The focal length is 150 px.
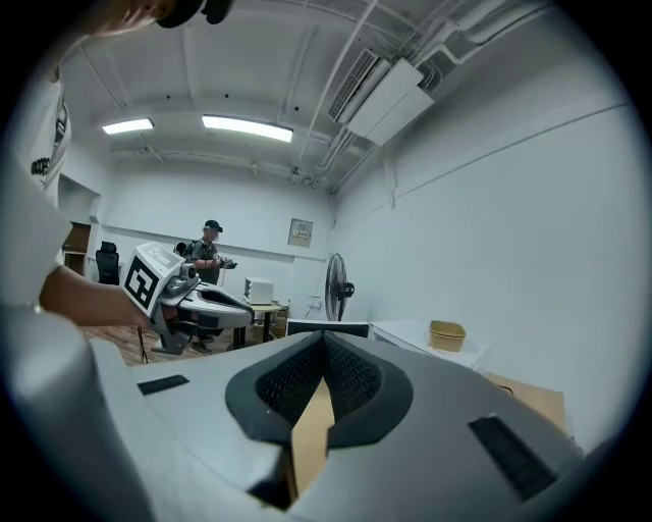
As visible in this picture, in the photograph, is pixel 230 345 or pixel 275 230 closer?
pixel 230 345

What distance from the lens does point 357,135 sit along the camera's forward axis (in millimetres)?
1816

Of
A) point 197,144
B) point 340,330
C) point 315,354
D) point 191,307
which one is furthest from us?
point 197,144

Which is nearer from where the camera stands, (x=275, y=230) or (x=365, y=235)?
(x=365, y=235)

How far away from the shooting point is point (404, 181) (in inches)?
60.55

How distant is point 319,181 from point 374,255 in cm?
217.7

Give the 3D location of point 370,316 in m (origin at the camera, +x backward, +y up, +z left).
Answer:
(-1.774, -0.737, -0.569)

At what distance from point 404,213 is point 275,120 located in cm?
223.1

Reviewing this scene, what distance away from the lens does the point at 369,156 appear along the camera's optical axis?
219.8cm

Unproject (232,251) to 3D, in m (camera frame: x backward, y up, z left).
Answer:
(-2.722, 0.101, 1.761)

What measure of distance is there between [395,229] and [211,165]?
364.7 cm

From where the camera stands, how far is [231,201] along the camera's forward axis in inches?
105.67

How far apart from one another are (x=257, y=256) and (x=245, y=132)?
2119mm

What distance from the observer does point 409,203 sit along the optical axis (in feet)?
4.80

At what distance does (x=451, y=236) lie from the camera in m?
0.99

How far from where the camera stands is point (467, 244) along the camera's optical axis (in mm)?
866

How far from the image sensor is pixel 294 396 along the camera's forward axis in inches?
2.76

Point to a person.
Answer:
(211,252)
